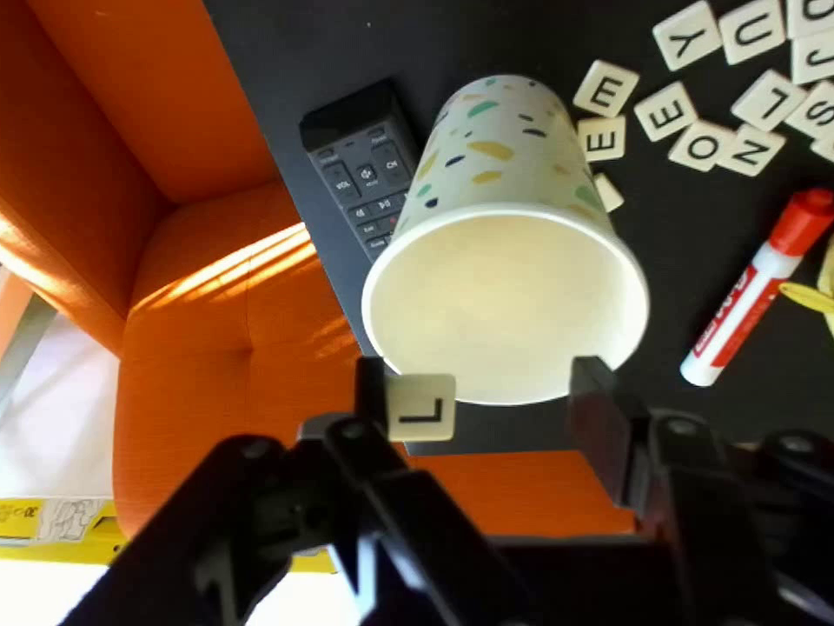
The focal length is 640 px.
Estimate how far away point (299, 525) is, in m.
0.118
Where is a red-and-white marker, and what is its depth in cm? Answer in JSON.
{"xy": [811, 211], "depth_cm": 26.4}
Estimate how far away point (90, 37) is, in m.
0.739
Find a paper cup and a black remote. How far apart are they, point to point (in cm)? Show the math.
Paper cup: at (506, 289), depth ≈ 22.5 cm
Black remote: at (356, 137), depth ≈ 26.8 cm
Difference in the image plane ≈ 8.5 cm
Depth difference = 26.8 - 22.5 = 4.3 cm
Total distance = √(difference in the image plane² + depth difference²) = √(8.5² + 4.3²) = 9.5 cm
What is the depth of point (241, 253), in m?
0.769
